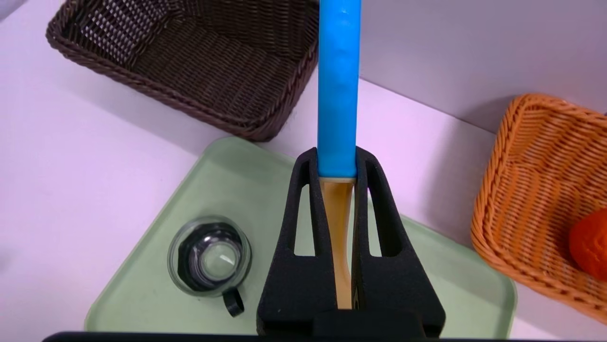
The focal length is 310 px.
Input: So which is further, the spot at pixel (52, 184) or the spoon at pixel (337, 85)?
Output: spot at pixel (52, 184)
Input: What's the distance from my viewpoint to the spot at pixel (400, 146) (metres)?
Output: 0.39
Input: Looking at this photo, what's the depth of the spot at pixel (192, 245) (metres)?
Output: 0.31
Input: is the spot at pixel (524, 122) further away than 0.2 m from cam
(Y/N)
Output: Y
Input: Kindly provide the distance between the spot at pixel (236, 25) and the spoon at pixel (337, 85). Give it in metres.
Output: 0.40
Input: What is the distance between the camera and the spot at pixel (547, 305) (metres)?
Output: 0.32
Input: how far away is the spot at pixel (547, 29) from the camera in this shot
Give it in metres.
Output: 0.27
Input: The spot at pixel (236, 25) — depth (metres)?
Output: 0.43
